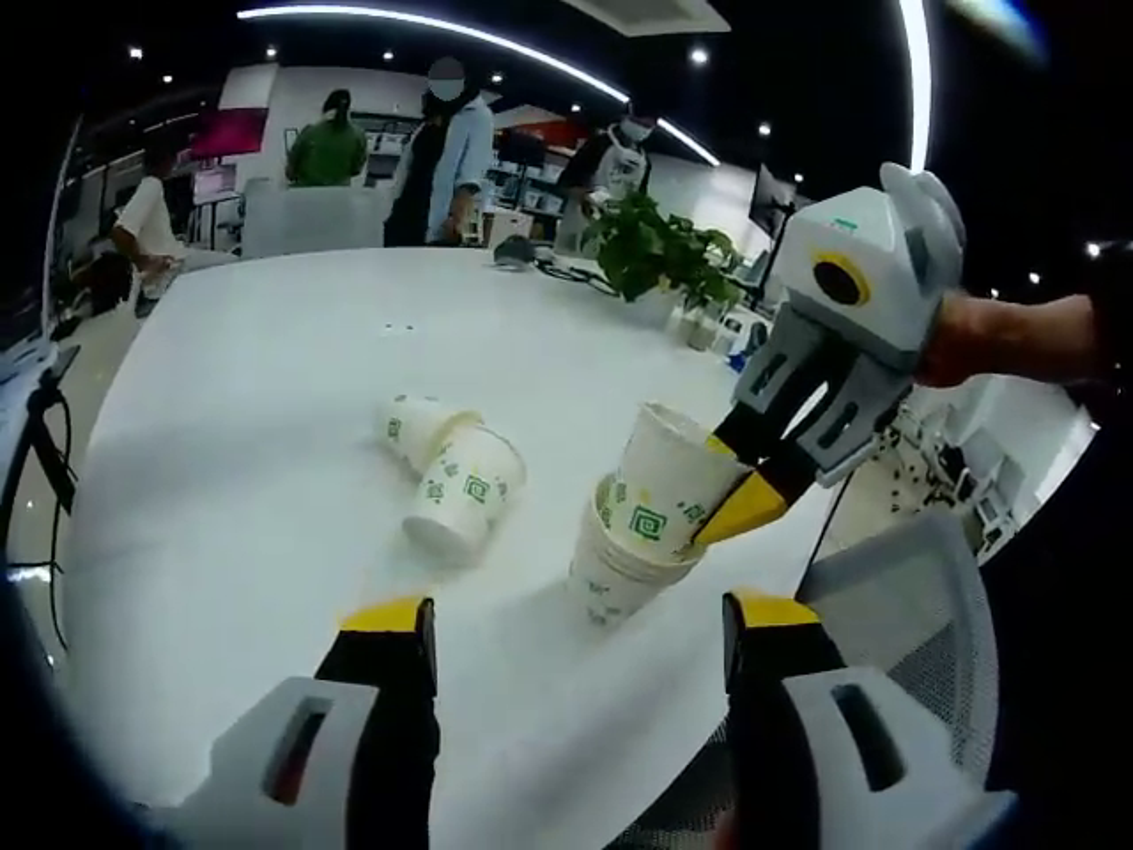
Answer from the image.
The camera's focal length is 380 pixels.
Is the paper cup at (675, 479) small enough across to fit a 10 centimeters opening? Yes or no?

Yes.

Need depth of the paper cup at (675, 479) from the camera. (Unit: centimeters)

Approximately 16.9 centimeters.

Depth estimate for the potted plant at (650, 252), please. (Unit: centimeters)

Approximately 71.8 centimeters.

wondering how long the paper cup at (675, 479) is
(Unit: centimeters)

Approximately 7.6 centimeters.

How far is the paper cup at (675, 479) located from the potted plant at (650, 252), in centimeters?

Approximately 68.2 centimeters.

